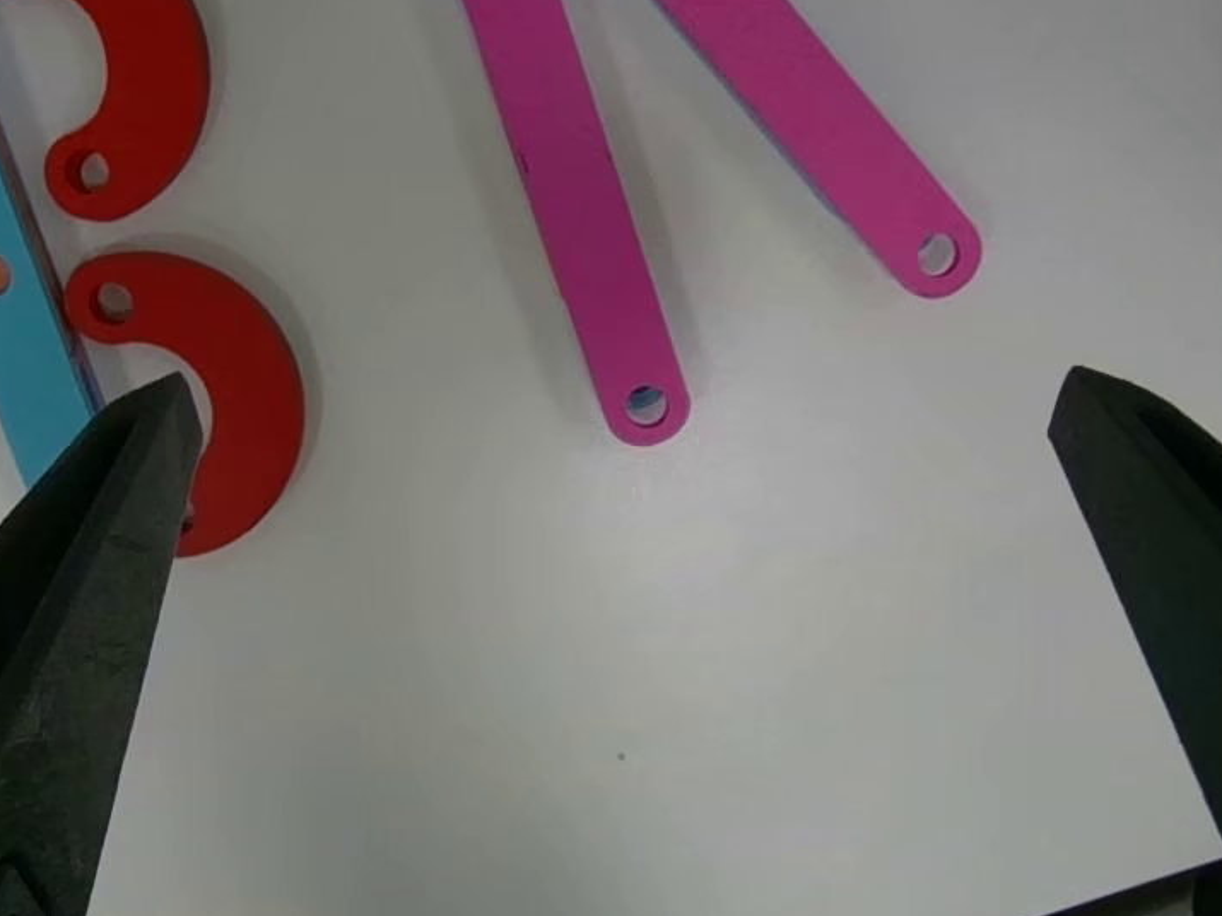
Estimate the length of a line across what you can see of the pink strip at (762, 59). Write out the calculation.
Actual size ≈ 2.0 cm
Edge pixels: (730, 87), (805, 24)
Apparent size = √((805 − 730)² + (87 − 24)²) = 98 px
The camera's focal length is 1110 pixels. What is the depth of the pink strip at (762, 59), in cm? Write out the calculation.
Distance = focal length × actual size / apparent size = 1110 × 2.0 / 98 = 22.7 cm
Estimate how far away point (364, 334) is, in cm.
25.3
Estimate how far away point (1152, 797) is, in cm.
28.6
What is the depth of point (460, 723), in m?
0.276
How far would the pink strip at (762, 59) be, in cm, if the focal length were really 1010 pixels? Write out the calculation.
Distance = focal length × actual size / apparent size = 1010 × 2.0 / 98 = 20.6 cm
